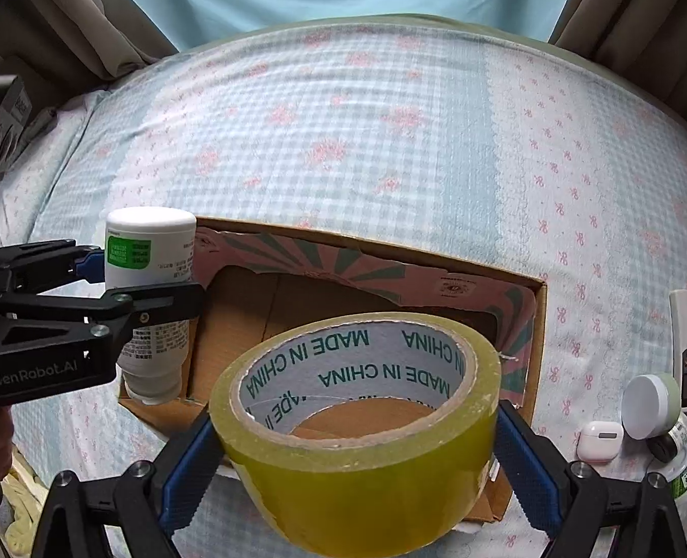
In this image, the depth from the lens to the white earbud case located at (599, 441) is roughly 20.2 cm.
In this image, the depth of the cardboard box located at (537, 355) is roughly 16.8 cm.
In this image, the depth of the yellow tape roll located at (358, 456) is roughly 6.6 cm.
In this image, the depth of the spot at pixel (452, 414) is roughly 7.6 cm.
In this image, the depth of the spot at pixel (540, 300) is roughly 17.8 cm.
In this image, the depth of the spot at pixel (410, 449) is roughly 6.6 cm.
